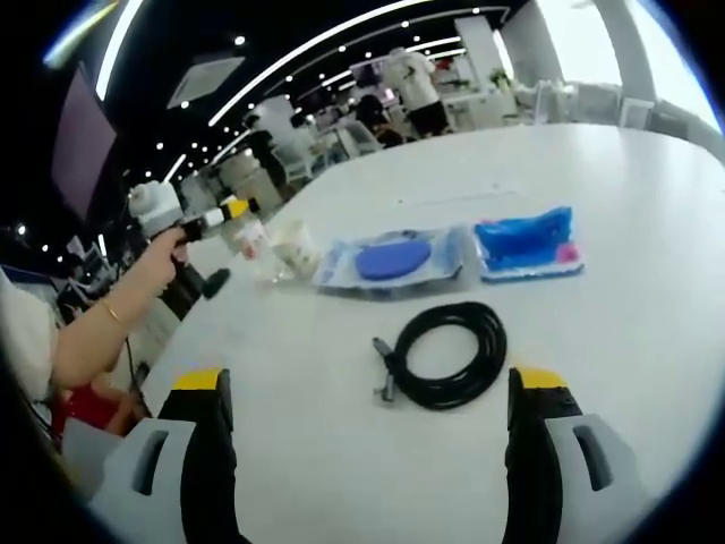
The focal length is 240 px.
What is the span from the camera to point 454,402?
0.156 meters

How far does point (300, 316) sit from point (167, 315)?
1670mm

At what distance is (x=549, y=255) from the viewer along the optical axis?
218mm

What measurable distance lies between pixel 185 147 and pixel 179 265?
18.288ft

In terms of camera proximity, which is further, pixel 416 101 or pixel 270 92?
pixel 270 92

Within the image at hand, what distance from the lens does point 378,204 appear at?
1.658 ft

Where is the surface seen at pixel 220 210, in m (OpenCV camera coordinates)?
(-0.208, -0.081, 0.288)

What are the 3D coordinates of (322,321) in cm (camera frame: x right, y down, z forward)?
(-5.7, 6.8, 29.6)

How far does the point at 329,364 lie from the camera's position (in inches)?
9.45

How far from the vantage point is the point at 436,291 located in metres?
0.262

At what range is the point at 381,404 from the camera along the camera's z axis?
185 mm

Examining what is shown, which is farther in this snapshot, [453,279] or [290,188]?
[290,188]

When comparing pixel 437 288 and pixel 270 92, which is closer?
pixel 437 288

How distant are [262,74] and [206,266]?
3.833 metres

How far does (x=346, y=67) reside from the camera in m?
3.827

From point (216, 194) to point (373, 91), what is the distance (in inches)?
151.08

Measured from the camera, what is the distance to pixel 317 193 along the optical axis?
2.600 ft
